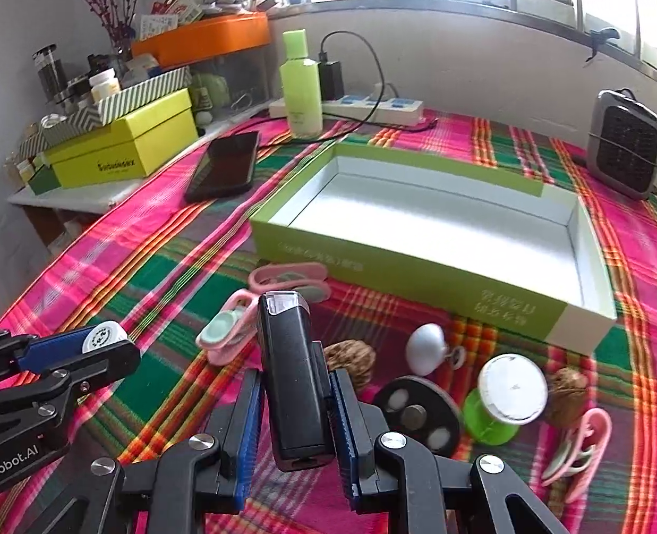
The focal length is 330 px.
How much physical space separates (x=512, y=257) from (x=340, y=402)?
19.3cm

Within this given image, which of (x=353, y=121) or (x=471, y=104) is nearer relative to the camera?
(x=353, y=121)

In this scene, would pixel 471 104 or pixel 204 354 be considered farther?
pixel 471 104

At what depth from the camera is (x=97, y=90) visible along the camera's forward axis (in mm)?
340

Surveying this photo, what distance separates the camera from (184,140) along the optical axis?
0.472 metres

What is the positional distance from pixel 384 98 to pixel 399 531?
54.5cm

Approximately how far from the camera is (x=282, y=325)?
0.117 meters

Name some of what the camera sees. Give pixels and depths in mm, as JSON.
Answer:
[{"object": "black disc", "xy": [417, 413], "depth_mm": 118}, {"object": "green-and-white spool", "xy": [504, 397], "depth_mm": 115}, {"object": "walnut", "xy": [351, 357], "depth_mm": 141}]

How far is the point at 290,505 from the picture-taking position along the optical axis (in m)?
0.114

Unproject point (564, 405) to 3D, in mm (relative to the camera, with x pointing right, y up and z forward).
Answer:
(114, -60, 114)

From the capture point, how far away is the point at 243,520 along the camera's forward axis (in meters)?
0.108

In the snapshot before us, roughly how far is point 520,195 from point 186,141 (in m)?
0.481

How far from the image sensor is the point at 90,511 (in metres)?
0.038

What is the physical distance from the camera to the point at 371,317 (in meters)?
0.191

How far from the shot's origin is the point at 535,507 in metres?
0.047

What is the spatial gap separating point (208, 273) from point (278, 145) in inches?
9.76

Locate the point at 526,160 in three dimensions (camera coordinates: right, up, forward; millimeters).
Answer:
(263, 144, 358)

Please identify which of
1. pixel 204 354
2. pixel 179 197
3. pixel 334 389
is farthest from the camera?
pixel 179 197
